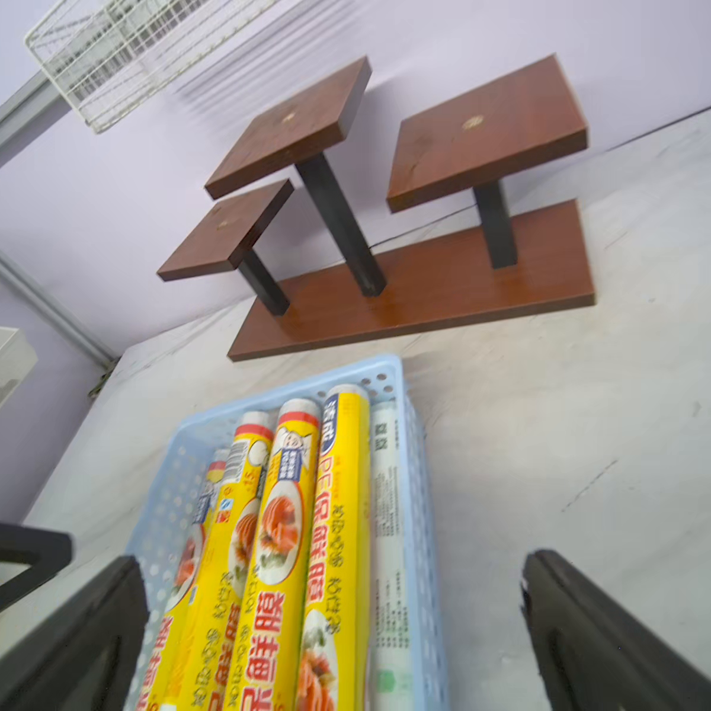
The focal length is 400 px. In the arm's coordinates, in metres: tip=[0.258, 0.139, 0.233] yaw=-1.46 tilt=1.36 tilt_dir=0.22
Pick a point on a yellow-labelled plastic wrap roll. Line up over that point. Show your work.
Yellow-labelled plastic wrap roll: at (335, 625)
Going straight down, the gripper lands: below the picture
Error right in the picture ≈ -0.072 m
Error up in the picture ≈ 0.037 m
Picture right, in the arm's axes = (cos(yaw), sin(yaw)) = (cos(-1.46), sin(-1.46)) = (0.111, -0.994)
Picture up, in the arm's axes = (-sin(yaw), cos(yaw)) = (0.994, 0.111)
Move = error right * picture right + error up * picture up = -0.072 * (0.111, -0.994) + 0.037 * (0.994, 0.111) = (0.029, 0.076) m
Goal = tip + move = (0.258, 0.139) + (0.029, 0.076) = (0.287, 0.215) m
Distance to move = sqrt(0.029^2 + 0.076^2) = 0.081 m
Lined up already (within 0.02 m)? 0.081 >= 0.02, so no
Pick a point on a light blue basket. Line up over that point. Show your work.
Light blue basket: at (205, 433)
Going straight down, the gripper lands: below the picture
Error right in the picture ≈ -0.233 m
Error up in the picture ≈ 0.230 m
Picture right, in the arm's axes = (cos(yaw), sin(yaw)) = (cos(-1.46), sin(-1.46)) = (0.111, -0.994)
Picture up, in the arm's axes = (-sin(yaw), cos(yaw)) = (0.994, 0.111)
Move = error right * picture right + error up * picture up = -0.233 * (0.111, -0.994) + 0.230 * (0.994, 0.111) = (0.203, 0.257) m
Goal = tip + move = (0.258, 0.139) + (0.203, 0.257) = (0.461, 0.396) m
Distance to move = sqrt(0.203^2 + 0.257^2) = 0.328 m
Lined up already (within 0.02 m)? 0.328 >= 0.02, so no
